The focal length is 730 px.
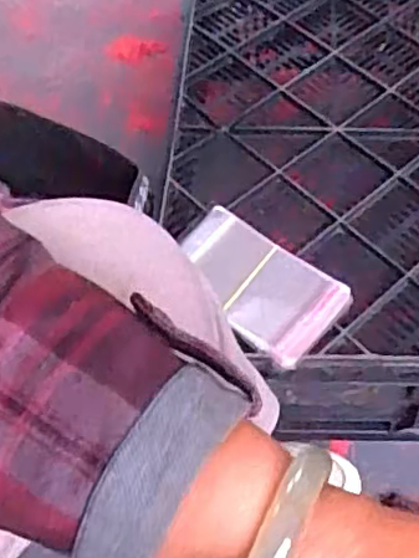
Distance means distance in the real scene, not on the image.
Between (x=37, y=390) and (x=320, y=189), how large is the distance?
536 mm

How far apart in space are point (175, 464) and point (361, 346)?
1.375ft

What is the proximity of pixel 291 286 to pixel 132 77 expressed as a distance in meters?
0.596

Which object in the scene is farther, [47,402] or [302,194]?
[302,194]

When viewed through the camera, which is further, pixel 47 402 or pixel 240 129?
pixel 240 129

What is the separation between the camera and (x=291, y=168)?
777 millimetres

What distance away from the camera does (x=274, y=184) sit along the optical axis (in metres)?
0.769

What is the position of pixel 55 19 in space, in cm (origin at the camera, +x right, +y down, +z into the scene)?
(-25.9, -44.4, 126.7)

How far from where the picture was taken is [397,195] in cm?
75.1

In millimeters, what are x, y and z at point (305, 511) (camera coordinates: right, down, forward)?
(33, 77, 249)

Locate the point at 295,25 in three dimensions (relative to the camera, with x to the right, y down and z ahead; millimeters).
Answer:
(110, -326, 916)

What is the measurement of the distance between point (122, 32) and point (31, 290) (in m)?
0.997

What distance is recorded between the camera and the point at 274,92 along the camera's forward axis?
33.20 inches

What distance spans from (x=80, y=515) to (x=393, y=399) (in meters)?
0.475

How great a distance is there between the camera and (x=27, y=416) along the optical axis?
27.1cm

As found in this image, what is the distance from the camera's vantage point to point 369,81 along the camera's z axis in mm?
854

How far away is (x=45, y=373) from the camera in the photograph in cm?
27.5

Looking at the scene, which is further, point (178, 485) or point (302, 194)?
point (302, 194)

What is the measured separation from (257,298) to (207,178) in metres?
0.191

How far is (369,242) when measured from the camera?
2.349 feet

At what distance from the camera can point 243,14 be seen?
927 millimetres
